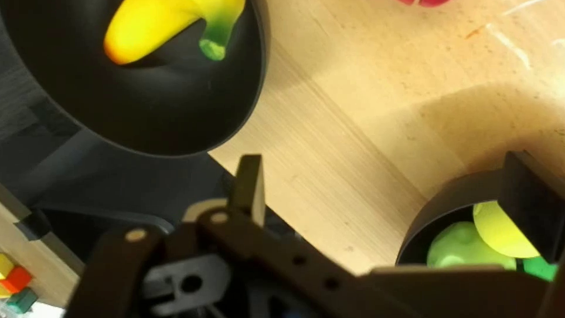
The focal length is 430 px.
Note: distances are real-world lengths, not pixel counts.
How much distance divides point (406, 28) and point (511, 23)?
6.4cm

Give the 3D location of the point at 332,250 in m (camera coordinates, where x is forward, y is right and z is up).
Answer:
(0.404, 0.047, -0.087)

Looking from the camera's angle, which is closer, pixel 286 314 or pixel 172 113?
pixel 286 314

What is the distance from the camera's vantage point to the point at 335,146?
0.340 m

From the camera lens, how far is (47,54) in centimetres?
31.3

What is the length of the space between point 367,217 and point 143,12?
0.232 metres

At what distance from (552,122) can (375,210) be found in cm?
14.9

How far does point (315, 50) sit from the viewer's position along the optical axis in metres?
0.306

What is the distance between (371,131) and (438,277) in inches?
9.46

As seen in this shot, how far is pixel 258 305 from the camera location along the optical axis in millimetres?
95

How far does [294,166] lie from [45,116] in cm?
142.4

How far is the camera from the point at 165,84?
1.136ft

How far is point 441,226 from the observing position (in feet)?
1.100

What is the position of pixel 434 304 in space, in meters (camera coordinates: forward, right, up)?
(0.081, 0.029, -0.028)

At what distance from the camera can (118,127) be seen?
12.75 inches

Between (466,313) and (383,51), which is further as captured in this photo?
(383,51)

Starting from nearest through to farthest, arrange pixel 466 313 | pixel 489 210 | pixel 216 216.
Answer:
pixel 466 313 < pixel 216 216 < pixel 489 210

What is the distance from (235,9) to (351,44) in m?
0.085

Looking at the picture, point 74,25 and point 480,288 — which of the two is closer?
point 480,288

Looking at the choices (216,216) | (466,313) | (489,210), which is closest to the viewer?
(466,313)

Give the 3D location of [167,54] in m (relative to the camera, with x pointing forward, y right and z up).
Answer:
(0.342, -0.088, 0.081)

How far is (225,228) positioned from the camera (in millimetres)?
103

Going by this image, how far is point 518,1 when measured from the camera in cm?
24.6
